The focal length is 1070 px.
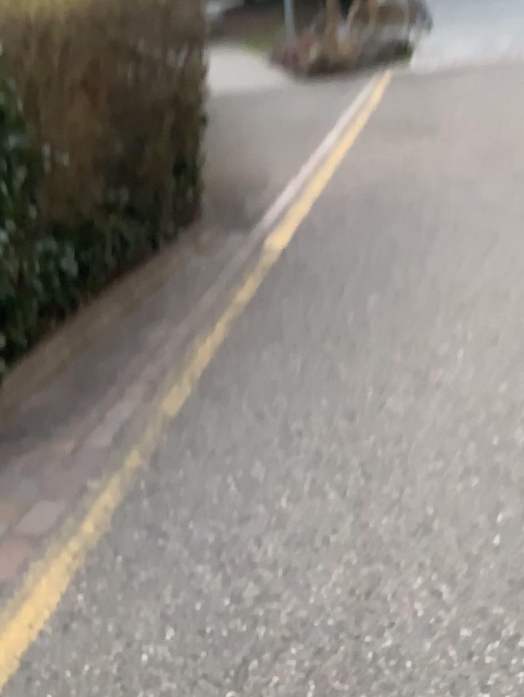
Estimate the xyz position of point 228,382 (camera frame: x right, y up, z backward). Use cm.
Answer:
(-12, -13, -389)

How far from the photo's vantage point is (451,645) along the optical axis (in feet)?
7.53

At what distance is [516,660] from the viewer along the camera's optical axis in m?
2.22

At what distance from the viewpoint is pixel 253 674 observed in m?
2.28

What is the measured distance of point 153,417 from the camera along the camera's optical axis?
3.69m

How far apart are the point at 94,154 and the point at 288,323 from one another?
118 cm

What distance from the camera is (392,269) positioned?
4879 millimetres

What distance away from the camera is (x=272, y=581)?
103 inches

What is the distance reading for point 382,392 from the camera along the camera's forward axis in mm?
3614

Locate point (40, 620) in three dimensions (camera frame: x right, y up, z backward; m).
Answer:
(-0.54, -0.66, -2.58)

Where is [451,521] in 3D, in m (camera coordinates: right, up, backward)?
(0.48, -0.44, -2.77)

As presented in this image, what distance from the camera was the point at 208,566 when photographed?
2728mm

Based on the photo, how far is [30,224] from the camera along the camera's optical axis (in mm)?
4064
